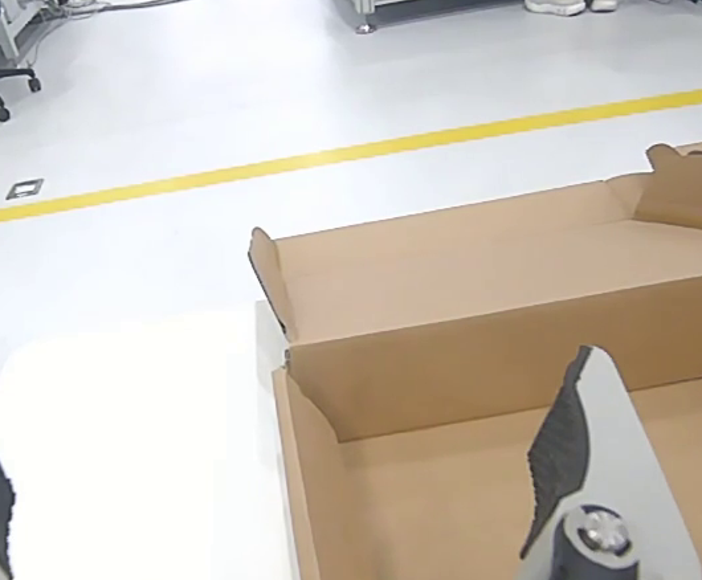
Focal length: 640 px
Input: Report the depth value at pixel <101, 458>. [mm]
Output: 376 millimetres
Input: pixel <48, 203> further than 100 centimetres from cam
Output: yes
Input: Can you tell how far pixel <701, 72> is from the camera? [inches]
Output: 94.2 inches
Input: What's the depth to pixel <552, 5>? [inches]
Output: 117.5 inches
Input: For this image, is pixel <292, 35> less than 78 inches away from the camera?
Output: no
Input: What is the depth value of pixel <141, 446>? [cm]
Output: 38.3 centimetres
